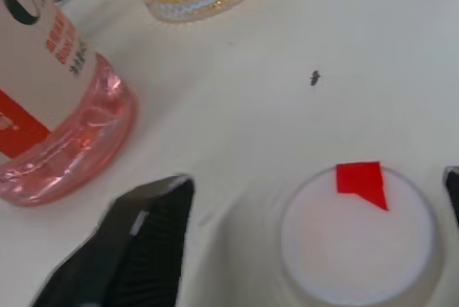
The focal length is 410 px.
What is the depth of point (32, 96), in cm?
12.0
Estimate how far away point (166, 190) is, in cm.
9.0
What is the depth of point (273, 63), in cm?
16.0
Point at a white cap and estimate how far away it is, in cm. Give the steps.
Position in the image: (361, 263)
Endpoints: (281, 248), (437, 248)
Apparent span = 437 - 281 = 156 px
Real span ≈ 3.5 cm
Depth = focal length · real span / apparent span = 410 · 3.5 / 156 = 9.2 cm
